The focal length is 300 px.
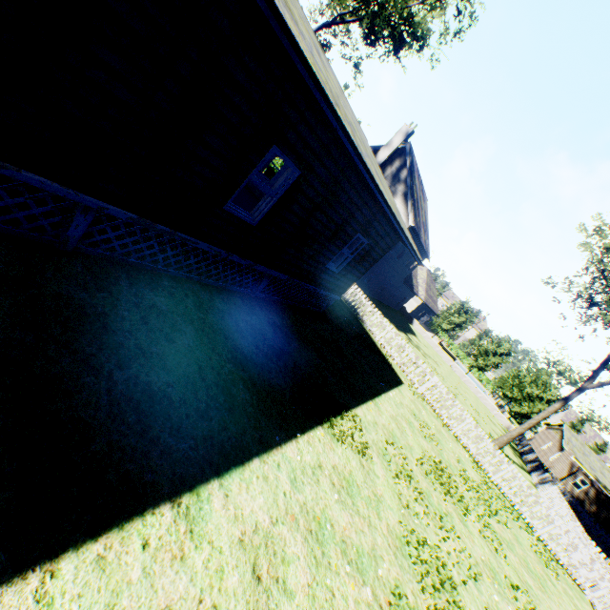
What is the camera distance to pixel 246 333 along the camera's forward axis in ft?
24.6

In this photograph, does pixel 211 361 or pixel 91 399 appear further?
pixel 211 361

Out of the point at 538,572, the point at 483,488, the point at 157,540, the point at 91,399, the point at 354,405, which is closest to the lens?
the point at 157,540

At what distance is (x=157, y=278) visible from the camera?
6395 mm

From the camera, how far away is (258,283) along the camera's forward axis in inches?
363

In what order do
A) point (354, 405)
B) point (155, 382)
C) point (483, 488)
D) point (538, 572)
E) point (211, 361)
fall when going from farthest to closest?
point (483, 488) > point (538, 572) > point (354, 405) > point (211, 361) > point (155, 382)

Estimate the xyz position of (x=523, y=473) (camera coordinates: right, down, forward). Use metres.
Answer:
(16.67, 12.82, 23.25)

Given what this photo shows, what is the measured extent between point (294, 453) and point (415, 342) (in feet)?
93.8

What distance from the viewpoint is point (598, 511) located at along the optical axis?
3491 centimetres

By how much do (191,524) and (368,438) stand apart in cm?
577

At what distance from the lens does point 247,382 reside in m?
6.12

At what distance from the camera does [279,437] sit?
5.65m

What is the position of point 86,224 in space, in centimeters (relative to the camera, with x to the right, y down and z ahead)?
(-353, -130, 493)

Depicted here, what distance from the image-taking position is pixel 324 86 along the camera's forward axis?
4254 millimetres

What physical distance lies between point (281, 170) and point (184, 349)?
61012 millimetres

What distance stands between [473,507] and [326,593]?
860cm

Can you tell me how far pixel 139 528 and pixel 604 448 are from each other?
99399 mm

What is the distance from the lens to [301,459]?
5.66 metres

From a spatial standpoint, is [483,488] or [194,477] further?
[483,488]

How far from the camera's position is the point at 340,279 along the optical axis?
12156 mm

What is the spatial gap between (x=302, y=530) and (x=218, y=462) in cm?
165

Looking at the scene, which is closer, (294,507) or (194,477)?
(194,477)

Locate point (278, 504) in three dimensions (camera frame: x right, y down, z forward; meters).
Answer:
(-0.39, 2.99, 4.57)
